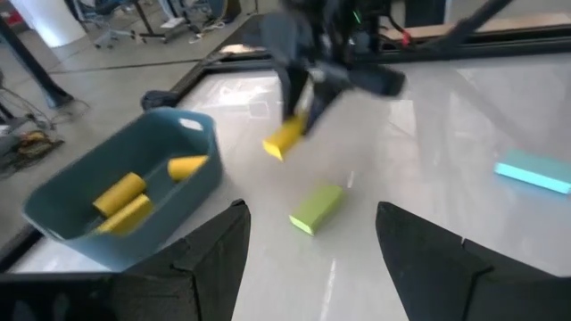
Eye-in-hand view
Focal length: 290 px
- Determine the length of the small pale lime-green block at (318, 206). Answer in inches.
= 2.5
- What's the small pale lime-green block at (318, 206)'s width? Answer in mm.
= 28
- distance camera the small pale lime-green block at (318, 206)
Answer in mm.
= 315
